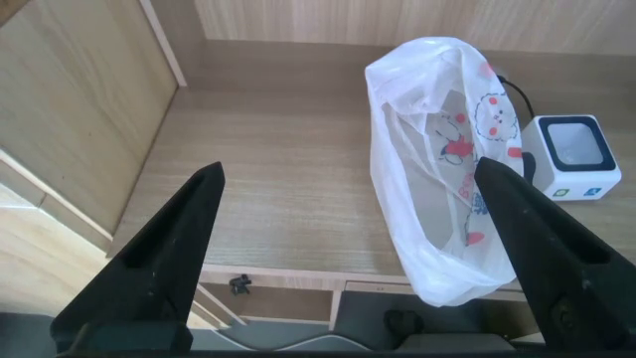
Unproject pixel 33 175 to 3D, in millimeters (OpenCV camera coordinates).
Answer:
(-269, -11, 315)

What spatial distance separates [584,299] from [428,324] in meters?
1.057

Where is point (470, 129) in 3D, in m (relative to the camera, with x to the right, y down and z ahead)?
(0.242, -0.087, 0.504)

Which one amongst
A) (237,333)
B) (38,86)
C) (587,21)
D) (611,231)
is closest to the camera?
(38,86)

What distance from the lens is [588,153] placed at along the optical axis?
0.425 metres

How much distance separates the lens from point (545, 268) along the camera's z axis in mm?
86

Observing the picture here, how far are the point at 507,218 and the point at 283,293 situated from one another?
896mm

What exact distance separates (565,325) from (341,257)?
33.4 cm

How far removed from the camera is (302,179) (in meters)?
0.470

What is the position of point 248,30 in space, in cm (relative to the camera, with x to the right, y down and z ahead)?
(-12.4, -29.7, 62.2)

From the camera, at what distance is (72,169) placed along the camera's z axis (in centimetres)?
35.9

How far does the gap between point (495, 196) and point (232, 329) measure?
104.2 cm

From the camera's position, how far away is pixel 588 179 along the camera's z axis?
0.413m

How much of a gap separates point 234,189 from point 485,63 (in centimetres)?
37.5

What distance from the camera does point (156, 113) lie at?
51.2 centimetres

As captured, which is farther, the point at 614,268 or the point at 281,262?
the point at 281,262

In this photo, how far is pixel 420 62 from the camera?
0.463m

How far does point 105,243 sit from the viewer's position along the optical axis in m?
0.426

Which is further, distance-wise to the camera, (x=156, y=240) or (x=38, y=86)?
(x=38, y=86)

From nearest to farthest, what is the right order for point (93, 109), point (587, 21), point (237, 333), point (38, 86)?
1. point (38, 86)
2. point (93, 109)
3. point (587, 21)
4. point (237, 333)

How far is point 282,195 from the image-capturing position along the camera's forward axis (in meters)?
0.455

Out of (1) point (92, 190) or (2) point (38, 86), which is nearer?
(2) point (38, 86)

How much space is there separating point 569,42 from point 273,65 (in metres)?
0.549
